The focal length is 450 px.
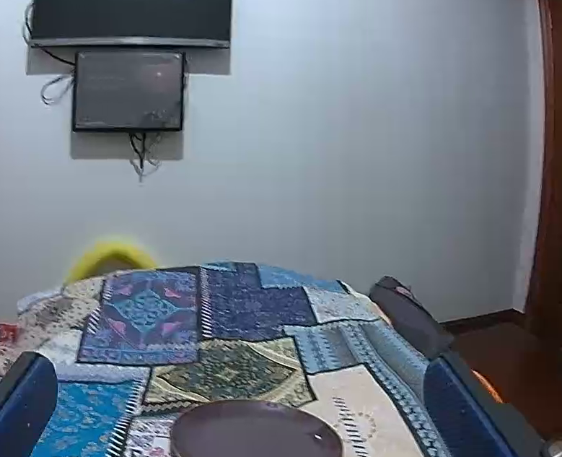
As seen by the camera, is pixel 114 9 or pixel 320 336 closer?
pixel 320 336

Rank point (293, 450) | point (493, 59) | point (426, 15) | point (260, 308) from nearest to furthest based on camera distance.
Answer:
point (293, 450), point (260, 308), point (426, 15), point (493, 59)

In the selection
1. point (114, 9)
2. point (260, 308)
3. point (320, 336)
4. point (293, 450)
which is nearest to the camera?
point (293, 450)

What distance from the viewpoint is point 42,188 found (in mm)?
1443

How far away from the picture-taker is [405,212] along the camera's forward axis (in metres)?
1.964

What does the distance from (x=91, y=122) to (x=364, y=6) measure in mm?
1221

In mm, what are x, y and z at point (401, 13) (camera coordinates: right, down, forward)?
(559, -962, 1786)

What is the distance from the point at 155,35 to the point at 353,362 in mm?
1283

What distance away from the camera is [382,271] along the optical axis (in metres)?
1.982

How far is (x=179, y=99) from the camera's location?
4.858ft

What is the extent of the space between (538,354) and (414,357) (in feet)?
5.836

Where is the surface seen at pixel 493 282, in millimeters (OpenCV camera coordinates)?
(1189, 297, 2259)

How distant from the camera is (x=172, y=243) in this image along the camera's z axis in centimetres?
164.3

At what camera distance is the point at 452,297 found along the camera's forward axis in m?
2.170

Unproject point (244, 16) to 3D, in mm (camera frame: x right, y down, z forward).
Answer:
(-127, -817, 1576)

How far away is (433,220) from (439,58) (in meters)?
0.764

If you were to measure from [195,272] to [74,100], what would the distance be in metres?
0.870

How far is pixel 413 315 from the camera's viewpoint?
70.34 inches

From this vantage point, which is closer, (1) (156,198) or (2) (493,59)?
(1) (156,198)

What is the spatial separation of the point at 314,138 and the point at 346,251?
50.2 cm

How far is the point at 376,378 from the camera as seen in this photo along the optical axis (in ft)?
2.013

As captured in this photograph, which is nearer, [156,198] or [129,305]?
[129,305]

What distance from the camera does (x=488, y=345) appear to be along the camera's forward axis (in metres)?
2.062
